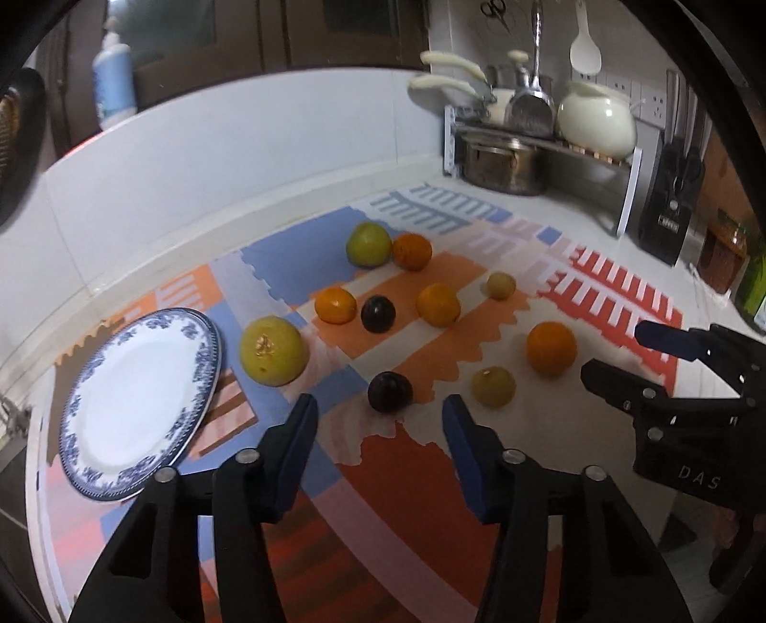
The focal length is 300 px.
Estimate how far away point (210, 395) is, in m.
0.180
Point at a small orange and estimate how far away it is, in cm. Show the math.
Position in the image: (437, 304)
Edge pixels: (428, 286), (448, 325)
Span in the image = √((448 - 428)² + (325 - 286)²) = 44 px
Actual span ≈ 3.5 cm
Distance = focal length · actual span / span in the image = 300 · 3.5 / 44 = 23.9 cm
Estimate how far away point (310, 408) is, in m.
0.106
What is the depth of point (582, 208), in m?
0.465
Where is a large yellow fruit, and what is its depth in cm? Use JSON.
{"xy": [272, 349], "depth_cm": 17.8}
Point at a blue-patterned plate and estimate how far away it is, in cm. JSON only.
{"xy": [137, 403], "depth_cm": 18.5}
